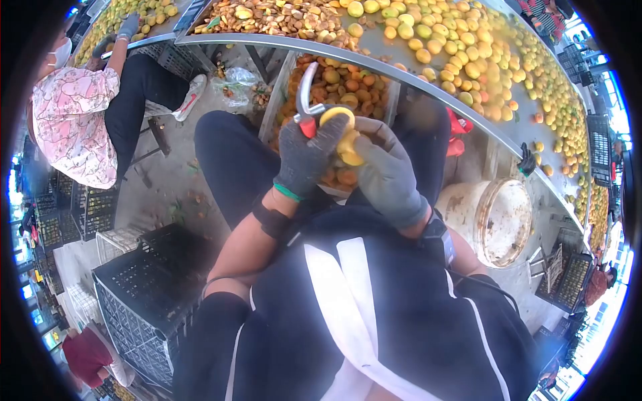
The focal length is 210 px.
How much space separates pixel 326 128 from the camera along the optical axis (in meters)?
0.22

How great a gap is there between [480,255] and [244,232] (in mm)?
673

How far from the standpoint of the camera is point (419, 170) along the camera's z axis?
14.06 inches

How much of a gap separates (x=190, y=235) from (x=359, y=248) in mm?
877

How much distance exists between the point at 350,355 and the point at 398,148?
229mm

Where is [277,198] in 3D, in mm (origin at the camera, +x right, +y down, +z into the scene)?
(-64, -2, 270)

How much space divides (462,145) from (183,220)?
4.104 feet

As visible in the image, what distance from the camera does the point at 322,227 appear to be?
0.32m

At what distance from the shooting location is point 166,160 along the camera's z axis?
29.19 inches

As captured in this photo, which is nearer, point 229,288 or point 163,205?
point 229,288

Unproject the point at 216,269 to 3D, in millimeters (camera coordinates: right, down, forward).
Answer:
(-167, 107, 274)

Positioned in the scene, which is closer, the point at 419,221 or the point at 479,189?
the point at 419,221

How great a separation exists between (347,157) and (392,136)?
2.53 inches

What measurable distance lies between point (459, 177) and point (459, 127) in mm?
265

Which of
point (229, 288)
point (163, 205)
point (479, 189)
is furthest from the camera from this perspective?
point (163, 205)

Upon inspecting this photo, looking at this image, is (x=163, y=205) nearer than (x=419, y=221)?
No

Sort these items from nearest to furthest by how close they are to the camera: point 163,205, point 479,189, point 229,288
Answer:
point 229,288, point 479,189, point 163,205

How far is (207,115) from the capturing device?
1.114 feet

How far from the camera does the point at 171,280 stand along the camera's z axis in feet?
1.63

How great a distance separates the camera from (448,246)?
218mm

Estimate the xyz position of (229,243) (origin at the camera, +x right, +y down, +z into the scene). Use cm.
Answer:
(-14.4, 6.5, 28.5)

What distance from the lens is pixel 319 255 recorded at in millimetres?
221

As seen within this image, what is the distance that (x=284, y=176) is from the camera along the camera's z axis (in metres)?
0.26
